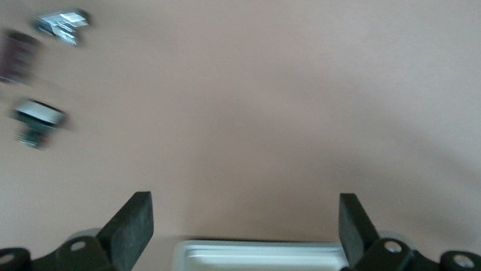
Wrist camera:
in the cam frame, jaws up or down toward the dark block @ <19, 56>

up

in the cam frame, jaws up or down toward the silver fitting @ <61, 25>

up

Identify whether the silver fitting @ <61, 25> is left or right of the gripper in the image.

left

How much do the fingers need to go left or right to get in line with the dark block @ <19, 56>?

left: 292 millimeters

